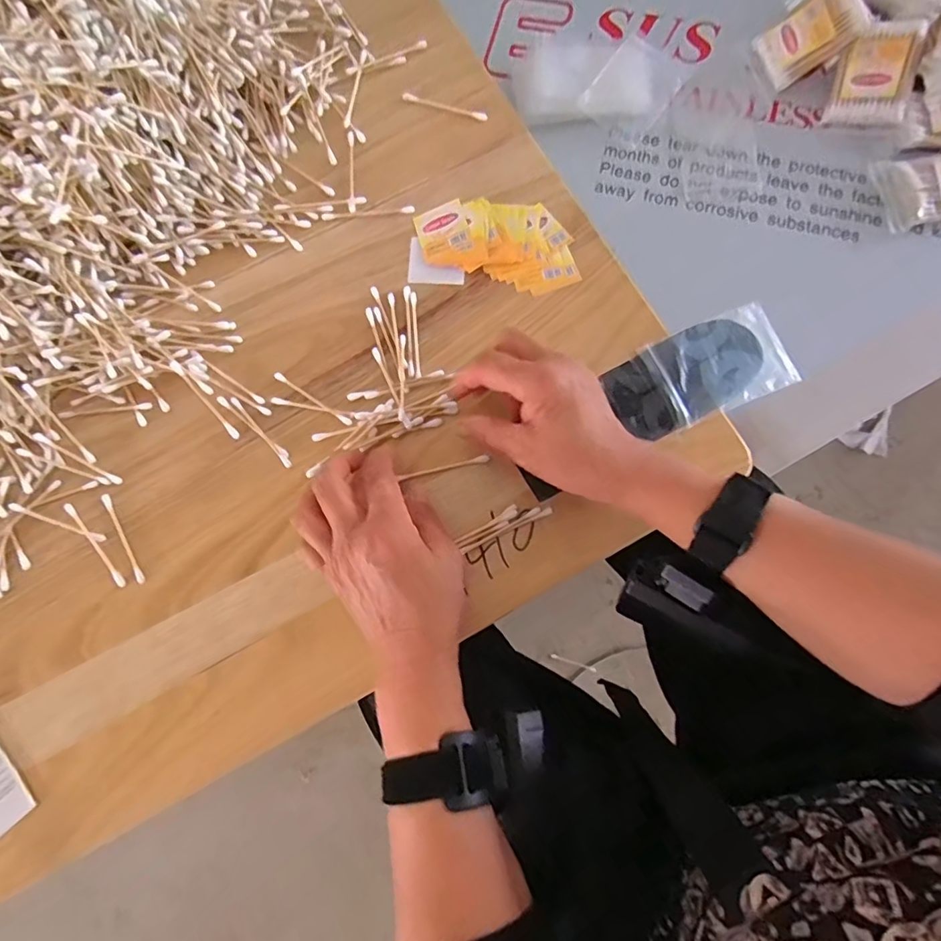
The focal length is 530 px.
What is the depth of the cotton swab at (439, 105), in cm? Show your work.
Edges: (401, 96), (488, 118)
True span ≈ 7.3 cm
Apparent span = √((488 − 401)² + (118 − 96)²) = 90 px
Depth = focal length × true span ÷ apparent span = 530 × 7.3 ÷ 90 = 43.0 cm
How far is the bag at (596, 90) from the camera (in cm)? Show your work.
Edges: (510, 82), (682, 82)
True span ≈ 15.5 cm
Apparent span = 682 − 510 = 172 px
Depth = focal length × true span ÷ apparent span = 530 × 15.5 ÷ 172 = 47.8 cm
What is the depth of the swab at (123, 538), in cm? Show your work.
Edges: (104, 493), (142, 584)
True span ≈ 7.0 cm
Apparent span = √((142 − 104)² + (584 − 493)²) = 99 px
Depth = focal length × true span ÷ apparent span = 530 × 7.0 ÷ 99 = 37.5 cm
